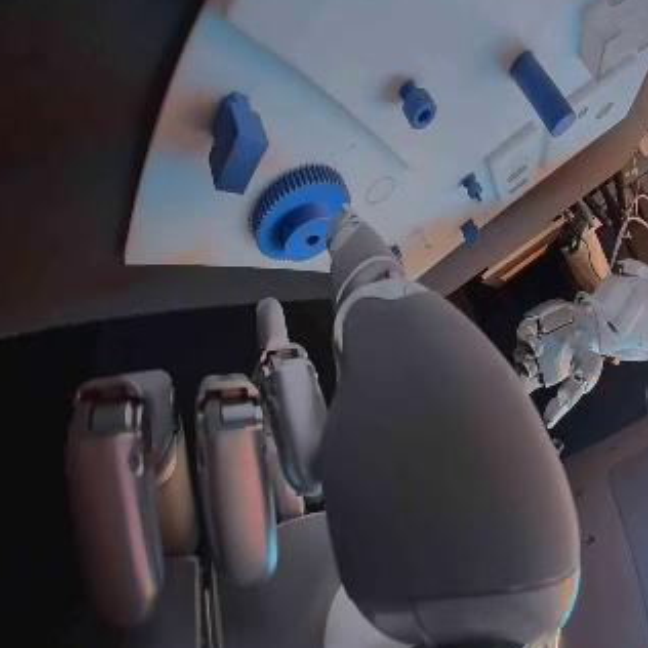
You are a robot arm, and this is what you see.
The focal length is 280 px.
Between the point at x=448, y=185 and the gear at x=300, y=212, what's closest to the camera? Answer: The gear at x=300, y=212
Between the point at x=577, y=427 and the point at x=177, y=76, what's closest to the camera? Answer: The point at x=177, y=76
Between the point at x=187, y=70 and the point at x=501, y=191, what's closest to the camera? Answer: The point at x=187, y=70
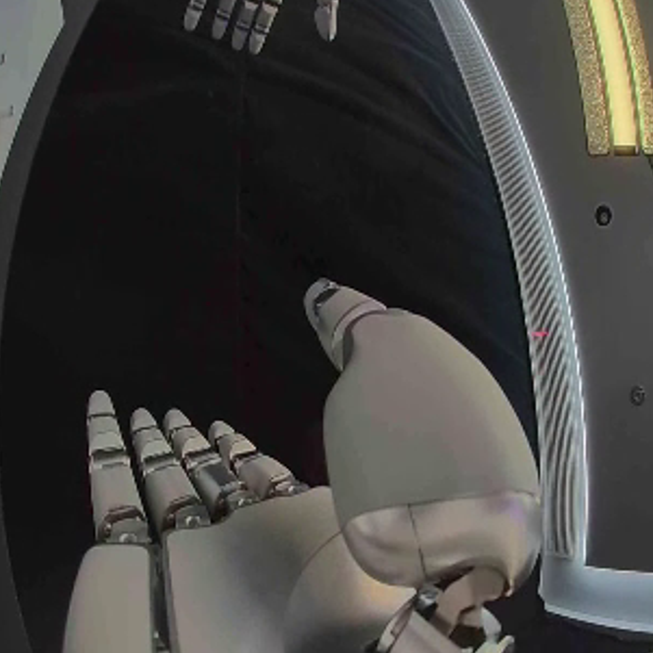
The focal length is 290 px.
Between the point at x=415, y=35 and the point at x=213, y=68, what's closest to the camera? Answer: The point at x=213, y=68
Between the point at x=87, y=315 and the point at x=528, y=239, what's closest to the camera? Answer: The point at x=87, y=315
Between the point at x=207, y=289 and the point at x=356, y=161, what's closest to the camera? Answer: The point at x=207, y=289
